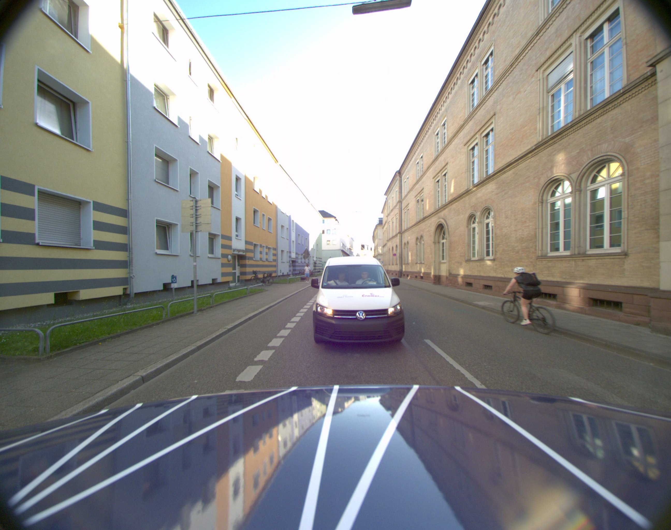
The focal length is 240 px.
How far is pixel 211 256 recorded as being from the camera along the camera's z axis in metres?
13.3

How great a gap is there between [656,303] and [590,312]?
197 cm

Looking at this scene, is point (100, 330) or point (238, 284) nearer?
point (100, 330)

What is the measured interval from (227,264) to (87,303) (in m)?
7.73

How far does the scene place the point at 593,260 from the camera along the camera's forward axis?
6.70 m

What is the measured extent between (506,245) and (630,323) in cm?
540

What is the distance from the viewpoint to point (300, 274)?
31651 mm

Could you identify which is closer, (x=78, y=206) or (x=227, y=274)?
(x=78, y=206)

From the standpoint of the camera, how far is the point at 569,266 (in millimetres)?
7548

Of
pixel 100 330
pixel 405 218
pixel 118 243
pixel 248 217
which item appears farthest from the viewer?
pixel 405 218

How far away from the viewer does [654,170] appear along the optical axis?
543 centimetres

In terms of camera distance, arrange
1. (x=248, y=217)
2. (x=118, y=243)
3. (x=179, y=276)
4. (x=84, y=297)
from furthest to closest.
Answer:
(x=248, y=217) > (x=179, y=276) > (x=118, y=243) > (x=84, y=297)

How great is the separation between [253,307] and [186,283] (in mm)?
3961

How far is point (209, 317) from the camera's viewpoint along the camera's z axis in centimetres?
734

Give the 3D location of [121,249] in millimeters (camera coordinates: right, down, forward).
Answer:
(-6960, -596, 7628)

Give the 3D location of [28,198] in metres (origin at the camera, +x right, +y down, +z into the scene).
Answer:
(-6.93, -1.55, 5.29)

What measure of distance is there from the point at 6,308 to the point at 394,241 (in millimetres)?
34249

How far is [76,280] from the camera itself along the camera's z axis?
6300 millimetres

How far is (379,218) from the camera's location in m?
69.2

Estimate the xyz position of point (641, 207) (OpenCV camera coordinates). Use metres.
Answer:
(7.34, -1.46, 5.68)

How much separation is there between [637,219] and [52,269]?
14.3 meters

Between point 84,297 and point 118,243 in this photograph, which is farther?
point 118,243

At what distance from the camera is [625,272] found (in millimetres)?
5986
